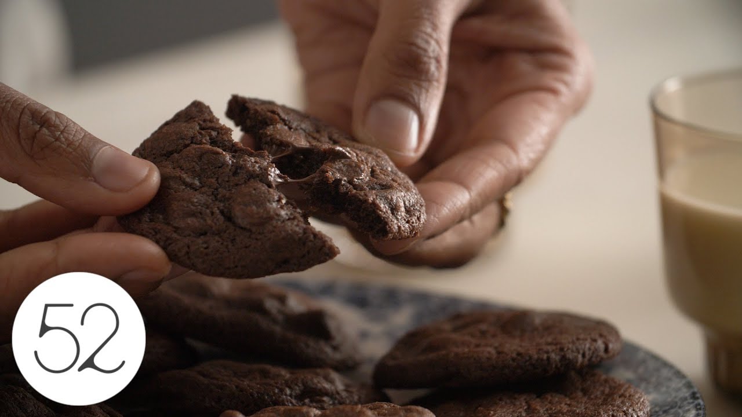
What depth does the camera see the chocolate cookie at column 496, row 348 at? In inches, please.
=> Roughly 13.3 in
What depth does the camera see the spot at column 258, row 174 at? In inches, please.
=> Roughly 12.0 in
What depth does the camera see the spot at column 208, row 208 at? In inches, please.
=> Roughly 11.9 in
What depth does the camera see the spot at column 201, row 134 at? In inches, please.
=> Roughly 12.6 in
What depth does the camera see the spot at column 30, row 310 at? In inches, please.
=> Roughly 11.6 in
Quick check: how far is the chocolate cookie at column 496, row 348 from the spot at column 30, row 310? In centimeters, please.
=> Roughly 13.0 cm
